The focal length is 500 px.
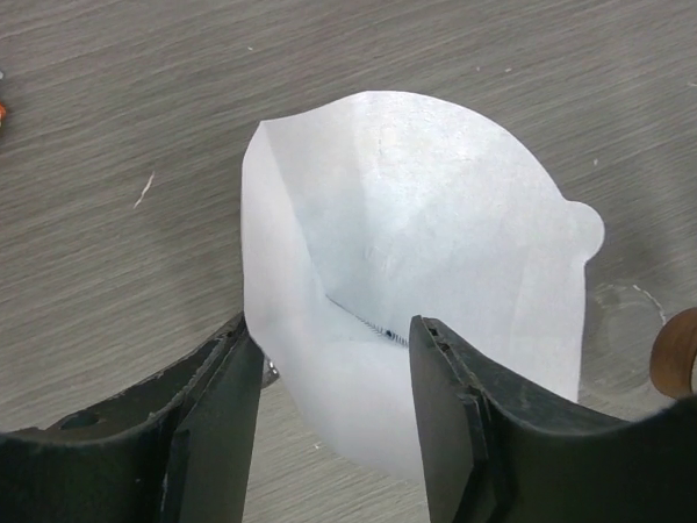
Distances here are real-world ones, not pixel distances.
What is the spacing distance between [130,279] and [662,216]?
0.377 m

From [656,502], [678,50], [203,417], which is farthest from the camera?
[678,50]

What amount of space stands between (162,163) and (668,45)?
14.41 inches

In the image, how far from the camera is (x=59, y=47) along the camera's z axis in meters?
0.307

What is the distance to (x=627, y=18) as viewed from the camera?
1.165 feet

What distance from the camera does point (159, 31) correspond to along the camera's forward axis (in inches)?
12.38

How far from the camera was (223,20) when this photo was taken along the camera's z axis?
12.56 inches

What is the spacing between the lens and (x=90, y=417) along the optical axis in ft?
0.240

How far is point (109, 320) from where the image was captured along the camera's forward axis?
1.049 ft

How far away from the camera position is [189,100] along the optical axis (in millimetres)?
319

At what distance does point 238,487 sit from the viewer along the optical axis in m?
0.113

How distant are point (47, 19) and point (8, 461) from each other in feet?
1.149

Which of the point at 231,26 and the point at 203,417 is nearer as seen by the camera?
the point at 203,417

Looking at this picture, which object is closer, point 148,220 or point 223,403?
point 223,403

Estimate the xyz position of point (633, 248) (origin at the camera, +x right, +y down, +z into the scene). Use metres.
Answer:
(0.209, -0.010, 0.366)

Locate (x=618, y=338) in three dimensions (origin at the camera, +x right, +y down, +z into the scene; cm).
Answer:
(19.9, 5.7, 36.8)

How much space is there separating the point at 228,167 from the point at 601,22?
28.1 centimetres

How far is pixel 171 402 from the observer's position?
0.080 metres

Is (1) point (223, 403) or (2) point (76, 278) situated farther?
(2) point (76, 278)

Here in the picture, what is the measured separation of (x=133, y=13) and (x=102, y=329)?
20.0 centimetres

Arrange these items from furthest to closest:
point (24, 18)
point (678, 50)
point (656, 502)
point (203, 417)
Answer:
point (678, 50) → point (24, 18) → point (203, 417) → point (656, 502)

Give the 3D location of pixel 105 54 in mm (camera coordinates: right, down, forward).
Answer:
(-152, -129, 311)

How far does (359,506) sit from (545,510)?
0.325 m
